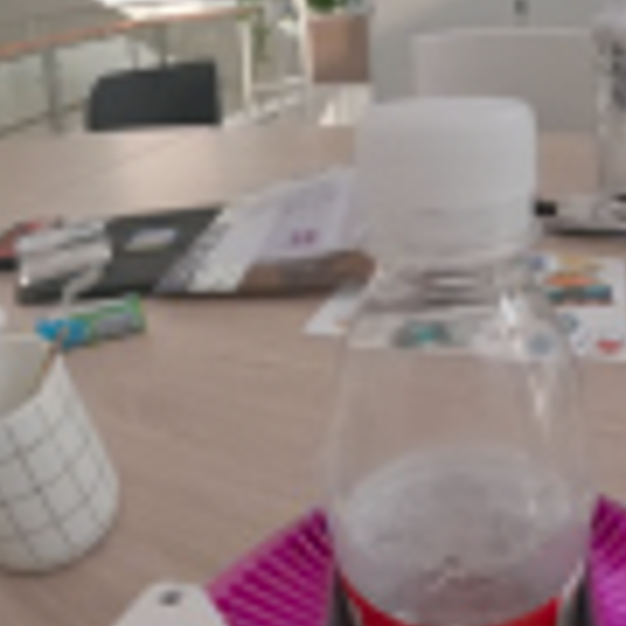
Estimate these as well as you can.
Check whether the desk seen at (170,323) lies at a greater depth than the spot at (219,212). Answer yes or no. No.
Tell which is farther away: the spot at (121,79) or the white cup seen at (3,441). The spot at (121,79).
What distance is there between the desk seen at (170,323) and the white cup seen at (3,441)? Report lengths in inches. 8.9in.
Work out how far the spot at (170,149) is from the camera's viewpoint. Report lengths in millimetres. 988mm.
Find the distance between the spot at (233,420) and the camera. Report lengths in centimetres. 32.0cm.
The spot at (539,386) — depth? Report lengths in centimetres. 9.3cm.
